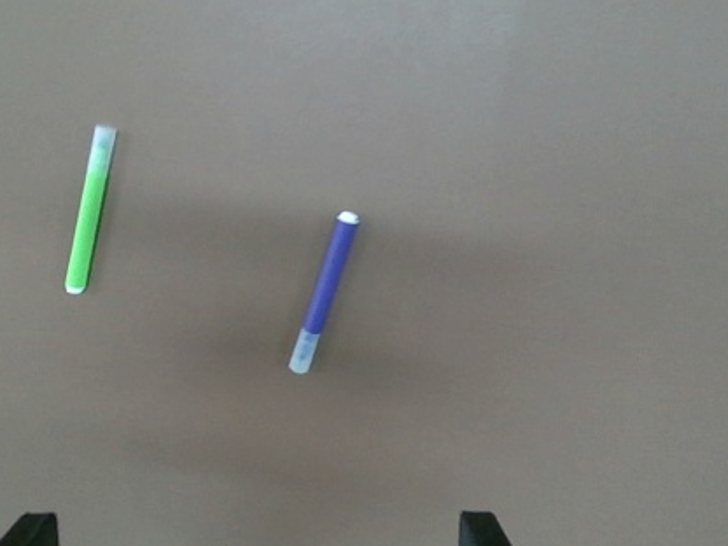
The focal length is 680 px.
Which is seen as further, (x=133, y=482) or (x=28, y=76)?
(x=133, y=482)

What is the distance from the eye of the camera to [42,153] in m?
0.490

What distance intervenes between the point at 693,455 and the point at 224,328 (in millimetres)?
387

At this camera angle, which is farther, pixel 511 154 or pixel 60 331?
pixel 60 331

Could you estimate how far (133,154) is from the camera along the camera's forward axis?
1.614 feet

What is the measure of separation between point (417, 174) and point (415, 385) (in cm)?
16.8

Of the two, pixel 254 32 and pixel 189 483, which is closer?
pixel 254 32

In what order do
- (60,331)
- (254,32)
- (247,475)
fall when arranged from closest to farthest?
1. (254,32)
2. (60,331)
3. (247,475)

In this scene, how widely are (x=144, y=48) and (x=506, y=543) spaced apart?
43.9 centimetres

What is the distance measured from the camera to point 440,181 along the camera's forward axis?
1.644 ft

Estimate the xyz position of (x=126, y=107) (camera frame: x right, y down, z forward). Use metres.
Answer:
(-0.174, -0.121, 0.483)

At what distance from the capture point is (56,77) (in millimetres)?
476

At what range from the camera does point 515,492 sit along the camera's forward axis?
571 mm

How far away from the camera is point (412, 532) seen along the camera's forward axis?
58.1cm

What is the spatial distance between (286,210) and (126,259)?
13.1 cm

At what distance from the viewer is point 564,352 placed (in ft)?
1.765

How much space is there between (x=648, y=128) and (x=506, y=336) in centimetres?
18.0

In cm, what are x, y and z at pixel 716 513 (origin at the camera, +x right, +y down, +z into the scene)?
(28.6, 19.6, 57.7)

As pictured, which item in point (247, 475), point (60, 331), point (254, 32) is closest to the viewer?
point (254, 32)

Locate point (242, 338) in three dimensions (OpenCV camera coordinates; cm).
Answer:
(-9.7, 5.2, 53.2)

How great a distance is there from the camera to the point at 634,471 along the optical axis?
56.6cm

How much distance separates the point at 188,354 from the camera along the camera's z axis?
535 mm

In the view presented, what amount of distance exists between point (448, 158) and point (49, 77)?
0.297 metres
